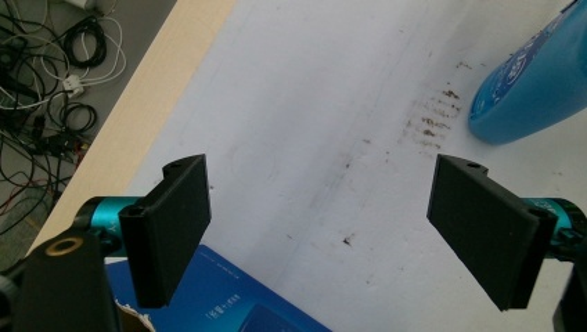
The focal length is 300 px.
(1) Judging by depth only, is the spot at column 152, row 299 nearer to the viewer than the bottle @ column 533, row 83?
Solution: Yep
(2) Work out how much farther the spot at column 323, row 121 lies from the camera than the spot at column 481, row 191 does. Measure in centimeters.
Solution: 24 centimeters
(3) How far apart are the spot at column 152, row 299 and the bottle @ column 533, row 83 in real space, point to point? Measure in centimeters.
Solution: 24 centimeters
